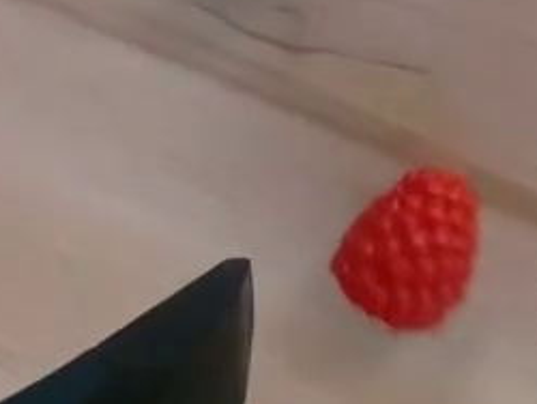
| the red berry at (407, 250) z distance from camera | 11.8 cm. |
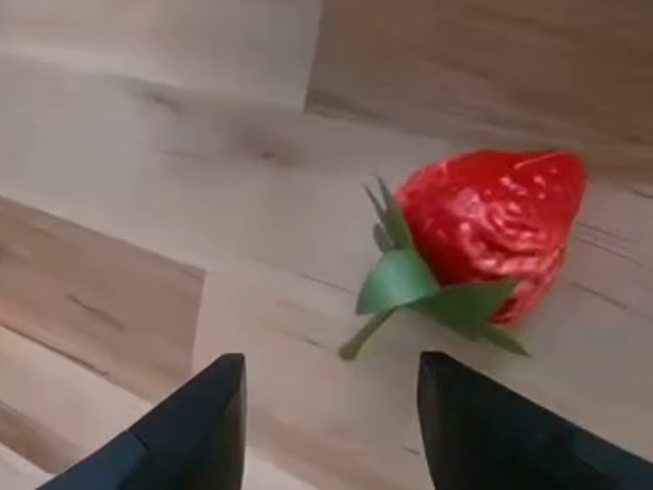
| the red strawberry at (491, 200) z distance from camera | 9.7 cm. |
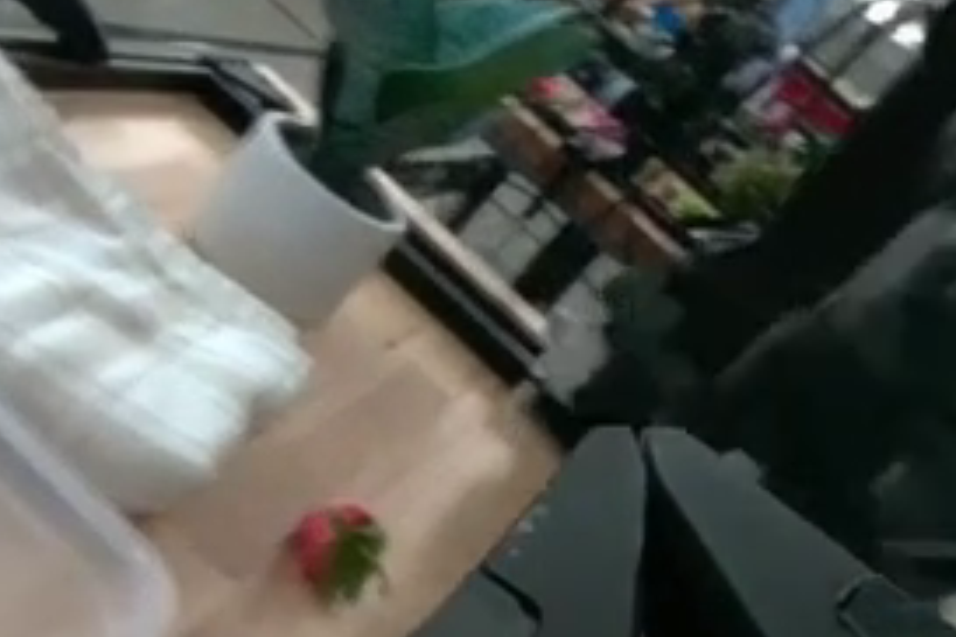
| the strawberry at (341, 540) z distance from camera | 44.6 cm. |
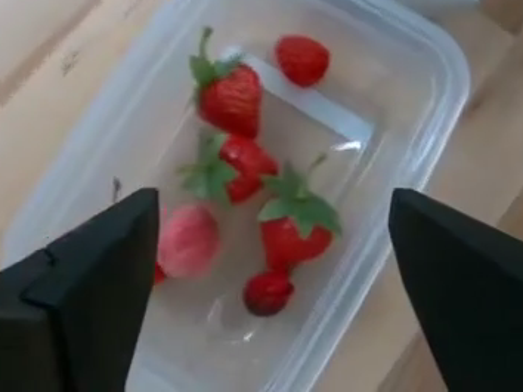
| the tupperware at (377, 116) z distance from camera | 23.5 cm. |
